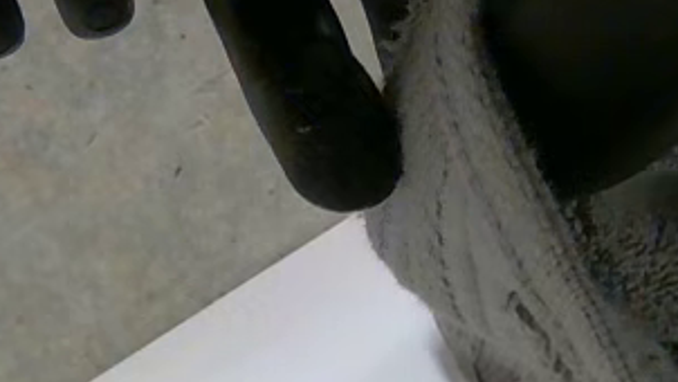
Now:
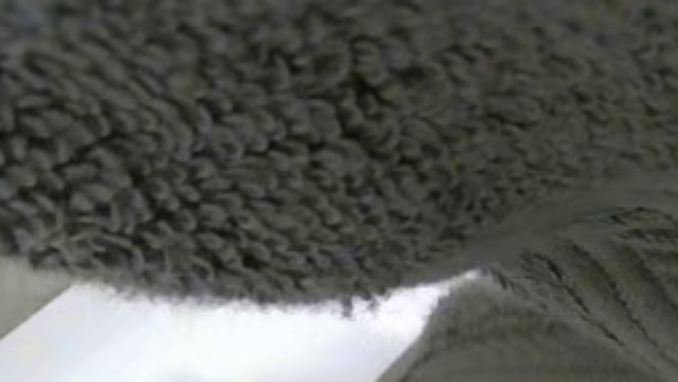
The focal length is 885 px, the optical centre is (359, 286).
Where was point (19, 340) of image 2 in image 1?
[246, 296]
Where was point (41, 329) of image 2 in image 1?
[263, 291]
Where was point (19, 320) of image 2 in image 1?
[246, 278]
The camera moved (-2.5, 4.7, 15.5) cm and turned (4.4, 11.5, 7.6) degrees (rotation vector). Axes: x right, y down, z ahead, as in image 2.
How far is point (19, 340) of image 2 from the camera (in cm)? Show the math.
Match in image 1: (246, 296)
Lens distortion: small
Corrected for the turn = (246, 296) rotated by (-4.4, -11.5, -7.6) degrees = (65, 394)
Disparity in y = 394 - 340 = 54 px
Pixels from centre = 394 - 286 = 108 px
Depth = (focal length * move down - pixels from centre * move ahead) / disparity = (885 * 4.7 - 108 * 15.5) / 54 = (4159.5 - 1674) / 54 = 2485.5 / 54 = 46.0 cm
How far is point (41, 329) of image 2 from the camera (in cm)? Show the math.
Match in image 1: (263, 291)
Lens distortion: small
Corrected for the turn = (263, 291) rotated by (-4.4, -11.5, -7.6) degrees = (83, 386)
Disparity in y = 386 - 329 = 57 px
Pixels from centre = 386 - 286 = 100 px
Depth = (focal length * move down - pixels from centre * move ahead) / disparity = (885 * 4.7 - 100 * 15.5) / 57 = (4159.5 - 1550) / 57 = 2609.5 / 57 = 45.8 cm
